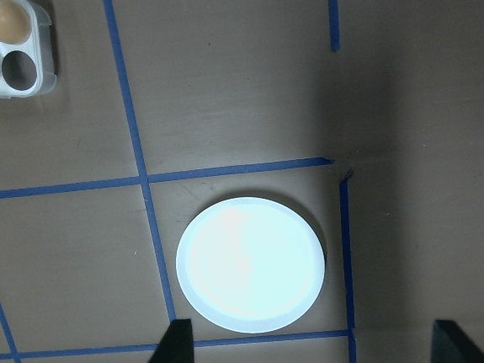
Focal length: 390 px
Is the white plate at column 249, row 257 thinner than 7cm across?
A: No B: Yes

A

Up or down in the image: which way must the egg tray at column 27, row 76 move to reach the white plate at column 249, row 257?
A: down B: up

A

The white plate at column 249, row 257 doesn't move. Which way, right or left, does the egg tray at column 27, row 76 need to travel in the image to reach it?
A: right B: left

A

